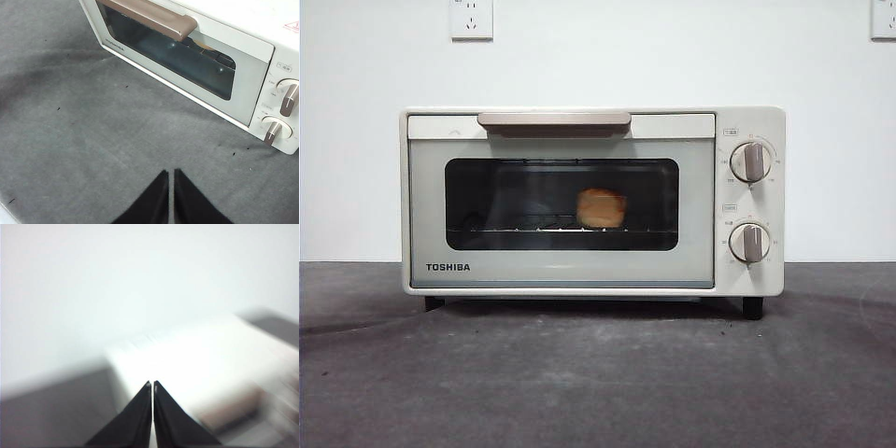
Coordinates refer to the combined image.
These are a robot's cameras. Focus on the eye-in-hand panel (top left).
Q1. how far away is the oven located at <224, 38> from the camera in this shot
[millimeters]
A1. 257 millimeters

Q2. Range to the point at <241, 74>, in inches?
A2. 11.2 inches

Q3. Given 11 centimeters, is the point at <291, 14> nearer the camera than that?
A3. no

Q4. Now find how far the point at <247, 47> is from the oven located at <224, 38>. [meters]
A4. 0.024 meters

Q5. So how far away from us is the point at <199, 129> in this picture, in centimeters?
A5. 41.1 centimeters

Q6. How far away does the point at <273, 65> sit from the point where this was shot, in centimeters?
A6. 23.9 centimeters

